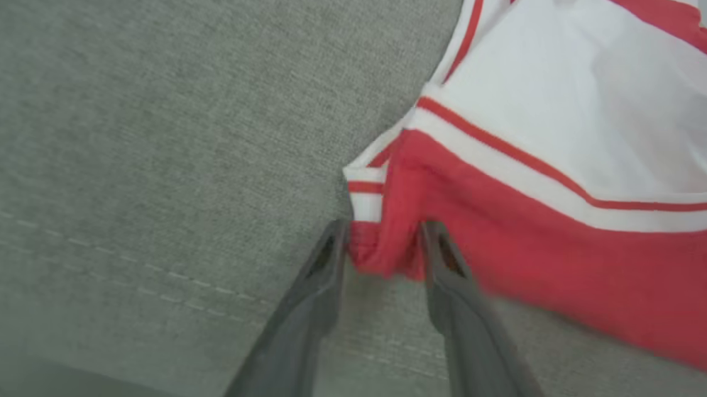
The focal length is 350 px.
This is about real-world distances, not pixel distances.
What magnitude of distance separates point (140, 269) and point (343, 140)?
7.2 cm

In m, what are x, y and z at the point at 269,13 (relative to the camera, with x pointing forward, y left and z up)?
(0.107, 0.025, 0.057)

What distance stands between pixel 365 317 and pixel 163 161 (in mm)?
81

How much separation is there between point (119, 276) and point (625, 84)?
199 millimetres

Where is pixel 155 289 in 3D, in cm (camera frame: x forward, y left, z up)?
(10.6, 5.8, -2.7)

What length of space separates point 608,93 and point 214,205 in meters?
0.161

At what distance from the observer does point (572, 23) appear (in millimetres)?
137

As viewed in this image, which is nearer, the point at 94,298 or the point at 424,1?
the point at 94,298

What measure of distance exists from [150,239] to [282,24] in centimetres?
7.6

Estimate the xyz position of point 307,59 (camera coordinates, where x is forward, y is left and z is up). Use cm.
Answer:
(11.1, 1.4, 4.4)

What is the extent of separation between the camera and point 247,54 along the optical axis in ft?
0.350

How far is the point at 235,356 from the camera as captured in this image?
11.3 cm

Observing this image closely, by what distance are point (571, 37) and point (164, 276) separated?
175mm

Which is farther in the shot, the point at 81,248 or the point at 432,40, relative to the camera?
the point at 432,40

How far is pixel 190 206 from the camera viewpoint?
10.7cm

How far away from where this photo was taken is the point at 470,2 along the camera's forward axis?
129 mm

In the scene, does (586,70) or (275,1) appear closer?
(275,1)

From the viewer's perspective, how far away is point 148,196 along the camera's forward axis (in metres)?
0.104

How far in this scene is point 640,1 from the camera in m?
0.145

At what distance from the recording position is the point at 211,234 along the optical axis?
0.358 ft

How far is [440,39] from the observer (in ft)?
0.420
